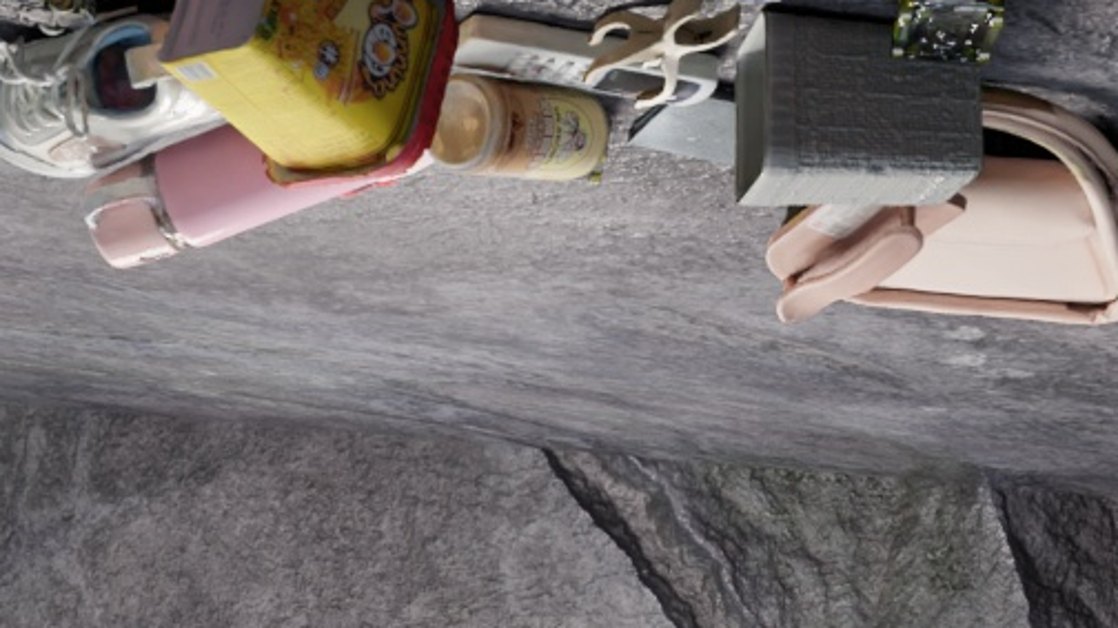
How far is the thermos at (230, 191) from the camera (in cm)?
121.9
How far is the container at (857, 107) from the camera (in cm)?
107.8
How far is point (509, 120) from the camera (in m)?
1.169
